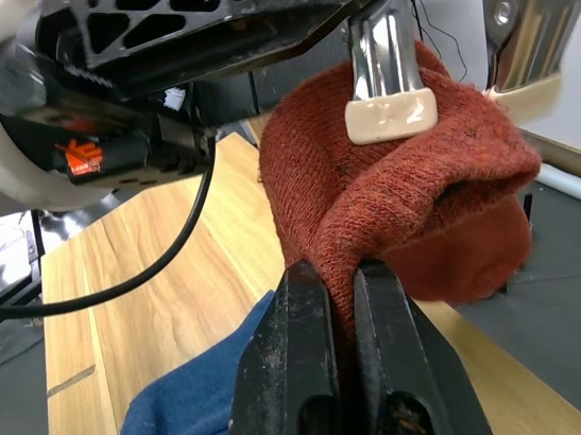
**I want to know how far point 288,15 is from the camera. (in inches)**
3.1

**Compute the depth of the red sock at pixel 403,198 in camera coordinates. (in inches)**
3.3

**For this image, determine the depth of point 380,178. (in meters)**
0.086

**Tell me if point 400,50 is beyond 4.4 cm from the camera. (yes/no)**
yes

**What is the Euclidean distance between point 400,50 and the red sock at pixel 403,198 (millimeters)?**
35

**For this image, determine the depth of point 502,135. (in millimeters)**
92

